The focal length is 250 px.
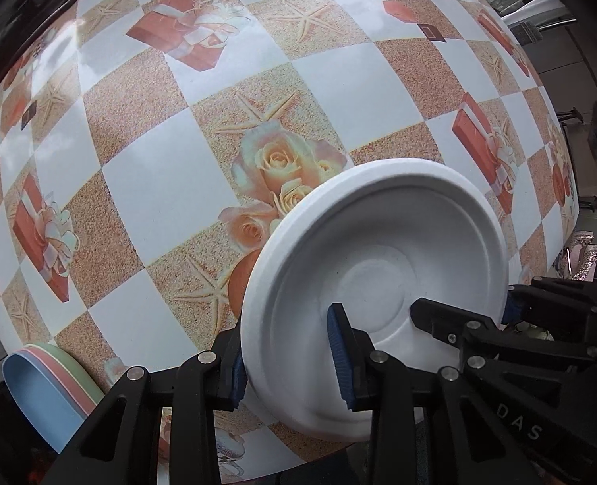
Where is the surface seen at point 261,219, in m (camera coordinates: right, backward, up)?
(-0.018, -0.122, 0.012)

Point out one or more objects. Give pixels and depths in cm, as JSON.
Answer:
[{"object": "table", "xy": [159, 176], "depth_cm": 11.0}]

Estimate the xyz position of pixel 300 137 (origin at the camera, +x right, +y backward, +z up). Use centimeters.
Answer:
(0.1, -12.1, 5.6)

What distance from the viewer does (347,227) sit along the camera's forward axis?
10.9 cm

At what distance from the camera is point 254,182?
120mm

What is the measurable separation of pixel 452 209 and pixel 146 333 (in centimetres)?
17.7

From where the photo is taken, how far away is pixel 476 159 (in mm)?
141

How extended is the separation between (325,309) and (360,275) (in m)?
0.025

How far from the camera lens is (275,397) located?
82mm

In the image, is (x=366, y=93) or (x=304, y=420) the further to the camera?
(x=366, y=93)

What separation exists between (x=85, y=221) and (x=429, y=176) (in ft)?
0.586

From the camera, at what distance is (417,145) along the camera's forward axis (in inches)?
5.16

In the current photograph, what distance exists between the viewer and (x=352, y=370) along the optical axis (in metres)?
0.073

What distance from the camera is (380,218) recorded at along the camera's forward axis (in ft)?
0.359

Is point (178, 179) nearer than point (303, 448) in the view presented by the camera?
Yes

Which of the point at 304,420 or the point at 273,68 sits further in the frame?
the point at 273,68

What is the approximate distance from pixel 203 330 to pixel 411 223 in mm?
123

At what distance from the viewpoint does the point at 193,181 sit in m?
0.114
